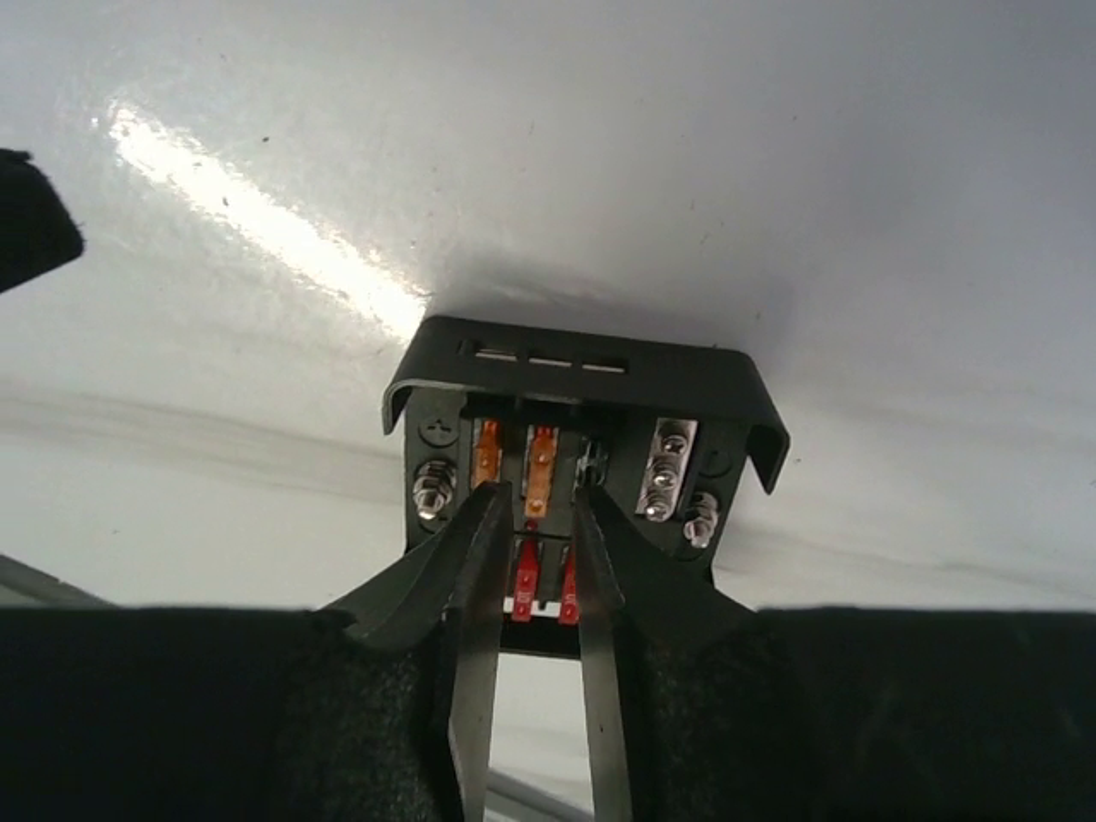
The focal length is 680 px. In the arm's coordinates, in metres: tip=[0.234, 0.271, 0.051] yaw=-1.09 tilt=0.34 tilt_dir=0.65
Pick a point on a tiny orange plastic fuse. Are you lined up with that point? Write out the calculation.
Tiny orange plastic fuse: pixel (542, 449)
Spot straight below the gripper: (531, 471)
Error right in the image ≈ 0.003 m
Error up in the image ≈ 0.008 m
Image right, in the arm's axes = (cos(yaw), sin(yaw)) = (cos(-1.09), sin(-1.09)) = (0.462, -0.887)
Image up, in the arm's axes = (-sin(yaw), cos(yaw)) = (0.887, 0.462)
Move = error right × image right + error up × image up = 0.003 × (0.462, -0.887) + 0.008 × (0.887, 0.462) = (0.008, 0.001) m
Goal = tip + move = (0.234, 0.271) + (0.008, 0.001) = (0.242, 0.272) m
Distance to move = √(0.008² + 0.001²) = 0.008 m
Lined up (within 0.02 m)? 0.008 < 0.02, so yes
